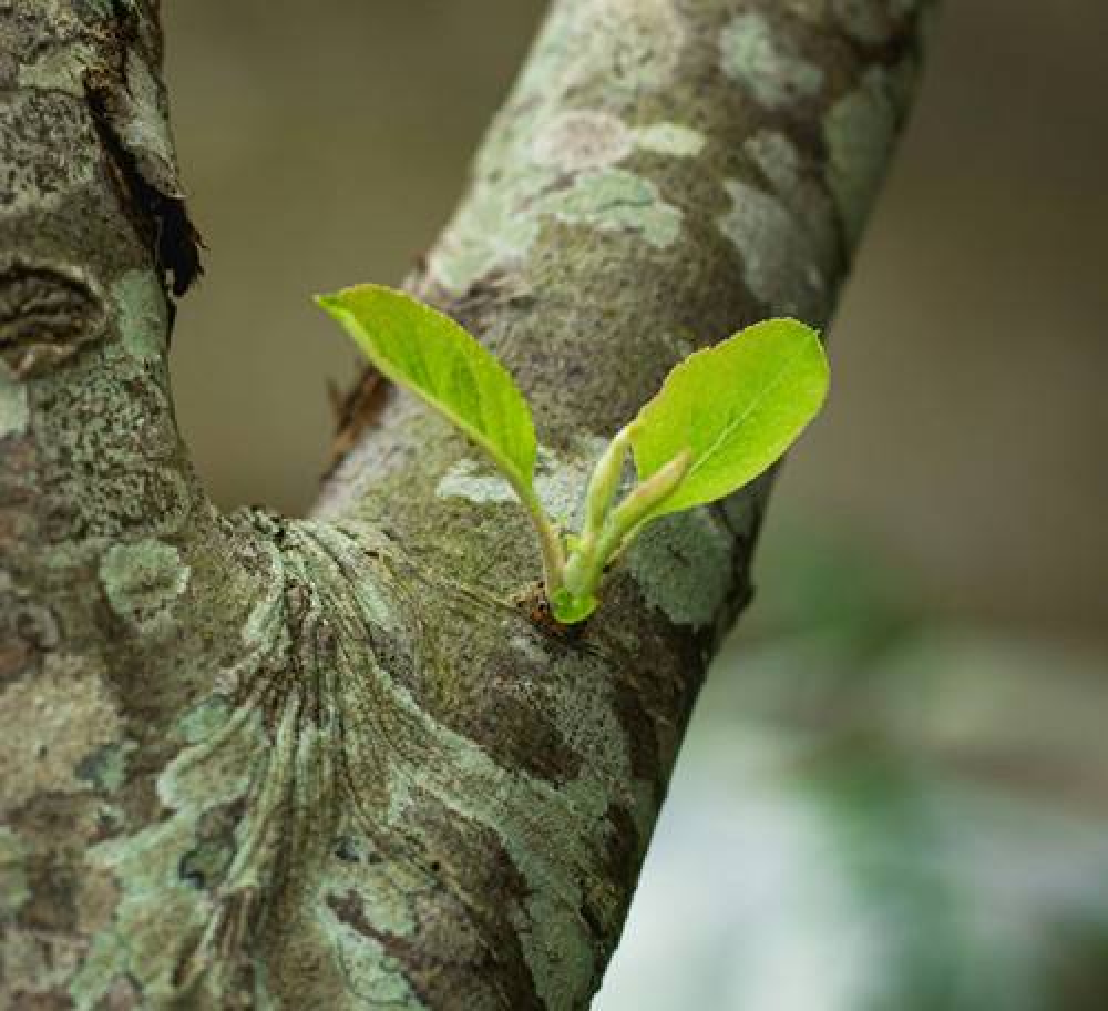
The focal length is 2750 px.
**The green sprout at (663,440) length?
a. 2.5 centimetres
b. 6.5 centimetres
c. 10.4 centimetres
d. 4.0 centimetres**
b. 6.5 centimetres

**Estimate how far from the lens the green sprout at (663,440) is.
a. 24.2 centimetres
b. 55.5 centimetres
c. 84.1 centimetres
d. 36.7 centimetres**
d. 36.7 centimetres

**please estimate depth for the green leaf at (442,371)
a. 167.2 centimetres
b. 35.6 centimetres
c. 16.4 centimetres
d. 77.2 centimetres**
b. 35.6 centimetres

